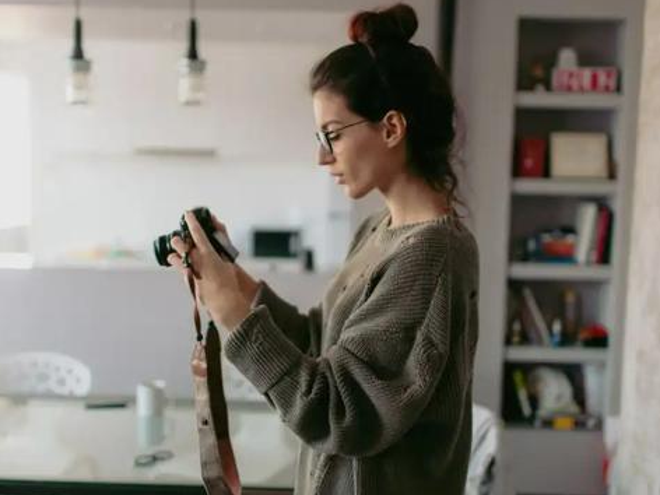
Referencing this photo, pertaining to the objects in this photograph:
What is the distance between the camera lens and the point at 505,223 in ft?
9.79

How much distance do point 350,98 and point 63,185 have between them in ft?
15.9

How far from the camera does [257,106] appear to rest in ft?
17.0

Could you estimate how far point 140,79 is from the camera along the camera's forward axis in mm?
5142

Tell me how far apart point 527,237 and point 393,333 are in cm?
240

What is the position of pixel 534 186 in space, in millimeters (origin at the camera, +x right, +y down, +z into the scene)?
(817, -243, 2968)

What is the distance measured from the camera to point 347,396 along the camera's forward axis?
95cm

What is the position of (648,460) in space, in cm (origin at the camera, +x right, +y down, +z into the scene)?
(69, 46, 161)

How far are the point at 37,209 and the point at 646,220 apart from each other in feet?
15.6

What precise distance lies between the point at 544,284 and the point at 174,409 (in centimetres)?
171

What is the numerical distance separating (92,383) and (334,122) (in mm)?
2479

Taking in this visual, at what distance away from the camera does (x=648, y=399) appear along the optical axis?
5.32ft

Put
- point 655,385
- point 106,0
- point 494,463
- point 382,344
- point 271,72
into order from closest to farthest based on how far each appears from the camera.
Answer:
point 382,344
point 655,385
point 494,463
point 106,0
point 271,72

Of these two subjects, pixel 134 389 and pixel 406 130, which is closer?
pixel 406 130

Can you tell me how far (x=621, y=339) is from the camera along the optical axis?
3017 millimetres

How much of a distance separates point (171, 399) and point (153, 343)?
724 mm

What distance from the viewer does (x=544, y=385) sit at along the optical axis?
123 inches

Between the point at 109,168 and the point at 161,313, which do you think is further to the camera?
the point at 109,168

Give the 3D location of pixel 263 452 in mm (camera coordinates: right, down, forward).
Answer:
(-177, 546, 2005)

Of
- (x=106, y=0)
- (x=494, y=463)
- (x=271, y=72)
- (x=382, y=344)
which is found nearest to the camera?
(x=382, y=344)

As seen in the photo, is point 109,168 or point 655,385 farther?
point 109,168

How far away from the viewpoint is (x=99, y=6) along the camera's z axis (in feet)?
9.68

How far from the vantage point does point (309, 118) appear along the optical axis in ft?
17.2
